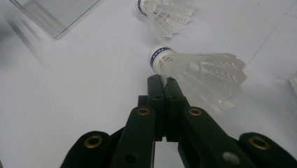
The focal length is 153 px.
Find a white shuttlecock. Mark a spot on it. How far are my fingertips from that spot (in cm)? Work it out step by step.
Where the fingertips would meet: at (160, 92), depth ≈ 11.2 cm
White shuttlecock: at (201, 71), depth ≈ 13.1 cm
Ahead = object depth − fingertip depth = 13.1 − 11.2 = 1.9 cm
Right of the fingertips ≈ 3.7 cm
Down from the fingertips ≈ -1.7 cm
Distance = √(ahead² + right² + down²) = √(1.9² + 3.7² + (-1.7)²) = 4.5 cm
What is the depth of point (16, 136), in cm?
18.7
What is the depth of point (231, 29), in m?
0.182
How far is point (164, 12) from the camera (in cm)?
21.2
